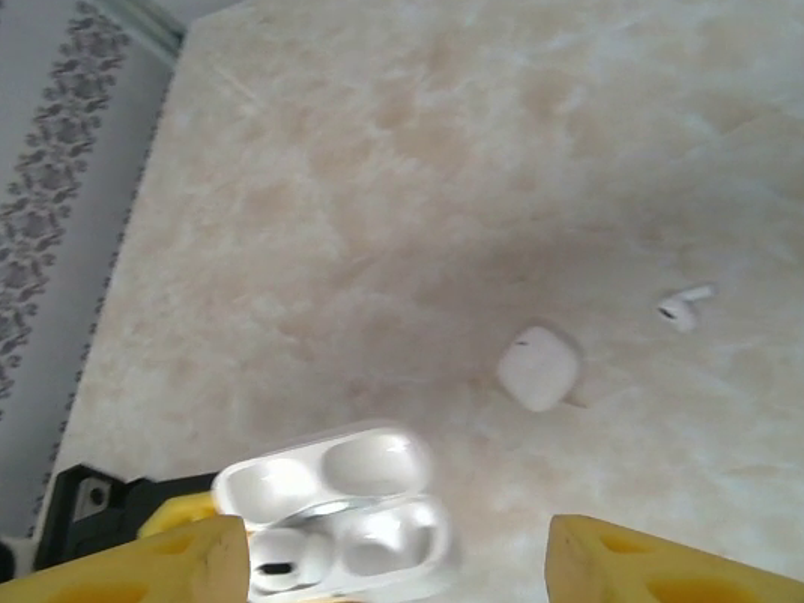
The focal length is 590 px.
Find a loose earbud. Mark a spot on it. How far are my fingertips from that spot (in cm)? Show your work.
Where the fingertips would meet: pixel (398, 544), depth ≈ 9.3 cm
Loose earbud: pixel (687, 307), depth ≈ 33.5 cm
Ahead = object depth - fingertip depth = 33.5 - 9.3 = 24.2 cm
Right of the fingertips ≈ 16.7 cm
Down from the fingertips ≈ -4.3 cm
Straight-line distance = sqrt(ahead^2 + right^2 + down^2) = sqrt(24.2^2 + 16.7^2 + (-4.3)^2) = 29.7 cm
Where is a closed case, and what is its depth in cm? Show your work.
Location: (540, 367)
Opposite edges: (510, 345), (570, 390)
Span in the image = sqrt((570 - 510)^2 + (390 - 345)^2) = 75 px
Actual span ≈ 4.4 cm
Distance = focal length * actual span / span in the image = 590 * 4.4 / 75 = 34.6 cm
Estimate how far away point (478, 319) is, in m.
0.405
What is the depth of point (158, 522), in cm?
17.4
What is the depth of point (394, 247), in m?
0.463
